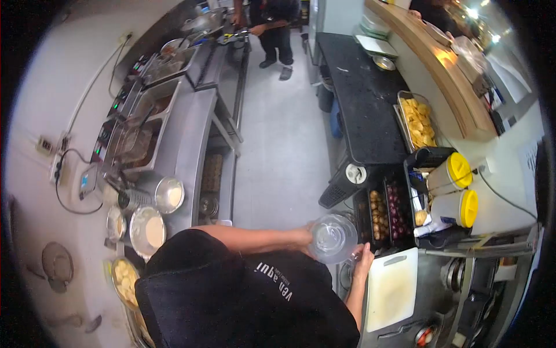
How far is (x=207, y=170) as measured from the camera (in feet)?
4.365

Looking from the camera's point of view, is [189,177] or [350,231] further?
[189,177]

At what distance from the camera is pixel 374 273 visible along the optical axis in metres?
0.537

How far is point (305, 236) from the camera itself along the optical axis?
0.444 metres

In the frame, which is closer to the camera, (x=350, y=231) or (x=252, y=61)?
(x=350, y=231)

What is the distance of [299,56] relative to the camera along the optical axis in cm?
177.2

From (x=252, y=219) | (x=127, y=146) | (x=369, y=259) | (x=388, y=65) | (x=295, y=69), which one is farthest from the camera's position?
(x=295, y=69)

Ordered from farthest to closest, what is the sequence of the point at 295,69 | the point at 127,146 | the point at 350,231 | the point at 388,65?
the point at 295,69 > the point at 388,65 > the point at 127,146 > the point at 350,231

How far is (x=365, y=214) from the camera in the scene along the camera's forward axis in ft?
4.212

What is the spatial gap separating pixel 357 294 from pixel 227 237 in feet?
1.241

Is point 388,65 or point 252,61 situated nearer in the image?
point 388,65

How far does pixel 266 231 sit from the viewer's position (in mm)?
424

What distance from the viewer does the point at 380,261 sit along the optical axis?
0.558 m

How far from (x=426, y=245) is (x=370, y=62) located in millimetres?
1214

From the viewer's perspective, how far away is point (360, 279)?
390mm

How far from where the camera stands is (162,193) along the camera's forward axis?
665 mm

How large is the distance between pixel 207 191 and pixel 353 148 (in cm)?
107.0

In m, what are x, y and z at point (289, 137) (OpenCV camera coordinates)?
(0.116, -0.411, 1.629)

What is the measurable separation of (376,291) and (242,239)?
21.84 inches

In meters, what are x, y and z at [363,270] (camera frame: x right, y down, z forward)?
(0.228, 0.232, 0.387)

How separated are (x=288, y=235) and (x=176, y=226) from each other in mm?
502

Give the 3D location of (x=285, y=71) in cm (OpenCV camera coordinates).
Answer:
(9.3, -132.2, 183.8)

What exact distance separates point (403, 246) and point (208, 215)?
1.310m
